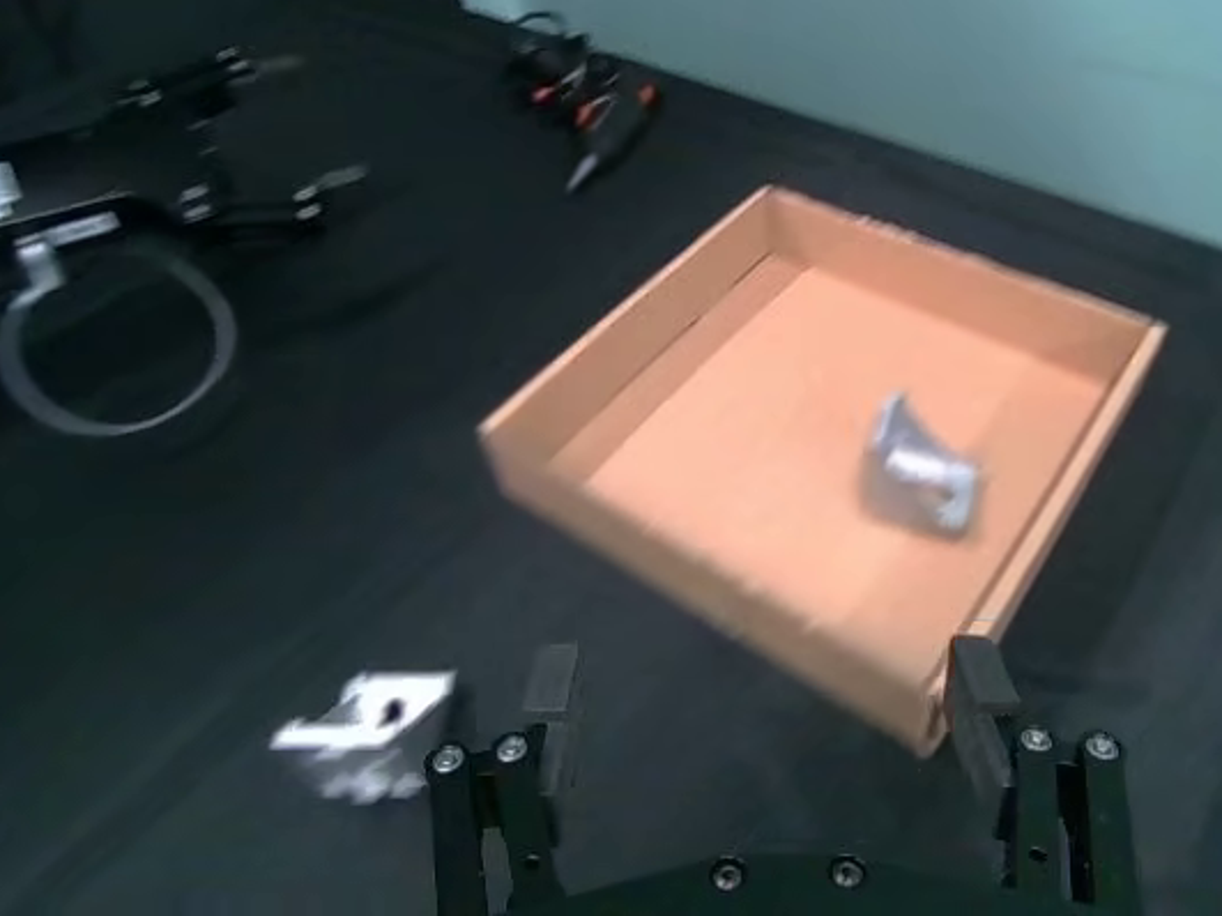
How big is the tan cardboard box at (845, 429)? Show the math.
Physical span ≈ 20.3 cm
Edges: (625, 303), (1052, 547)
Span in pixels = √((1052 - 625)² + (547 - 303)²) = 492 px
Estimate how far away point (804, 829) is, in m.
0.280
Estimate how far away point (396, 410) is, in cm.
42.4
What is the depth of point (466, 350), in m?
0.451
